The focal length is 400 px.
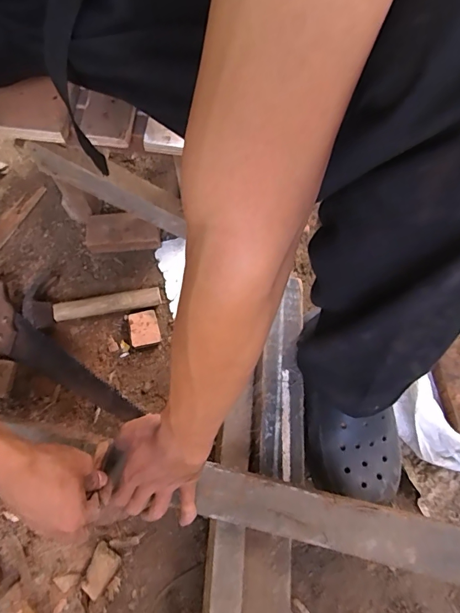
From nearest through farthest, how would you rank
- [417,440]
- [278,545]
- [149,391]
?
[278,545] < [417,440] < [149,391]

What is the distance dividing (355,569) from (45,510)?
16.30 inches

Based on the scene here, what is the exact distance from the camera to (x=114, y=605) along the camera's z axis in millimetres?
531

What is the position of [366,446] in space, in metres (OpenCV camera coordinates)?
(0.170, 0.175, 0.519)

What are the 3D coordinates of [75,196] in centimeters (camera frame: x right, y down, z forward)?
(-24.1, -17.1, 61.5)

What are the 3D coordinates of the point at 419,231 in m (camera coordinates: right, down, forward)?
(0.106, -0.042, 0.233)

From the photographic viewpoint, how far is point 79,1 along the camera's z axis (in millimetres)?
291

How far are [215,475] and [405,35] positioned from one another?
43.5 centimetres

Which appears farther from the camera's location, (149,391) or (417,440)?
(149,391)

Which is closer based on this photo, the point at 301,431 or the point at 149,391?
the point at 301,431

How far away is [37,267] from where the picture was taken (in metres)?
0.671

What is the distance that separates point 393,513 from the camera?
45.1 cm

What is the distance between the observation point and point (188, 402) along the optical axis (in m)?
0.308

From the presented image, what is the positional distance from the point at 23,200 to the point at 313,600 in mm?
764

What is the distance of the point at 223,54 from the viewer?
17.2 centimetres

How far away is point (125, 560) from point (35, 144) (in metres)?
0.559

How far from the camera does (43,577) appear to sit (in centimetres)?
54.8

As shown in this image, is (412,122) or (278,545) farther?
(278,545)

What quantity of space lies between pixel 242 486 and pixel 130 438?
0.144 m

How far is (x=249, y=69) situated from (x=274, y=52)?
1.2cm

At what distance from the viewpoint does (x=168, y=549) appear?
0.548 meters

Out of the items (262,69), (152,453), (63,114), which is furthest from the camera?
(63,114)

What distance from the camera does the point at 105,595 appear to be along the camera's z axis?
20.98 inches
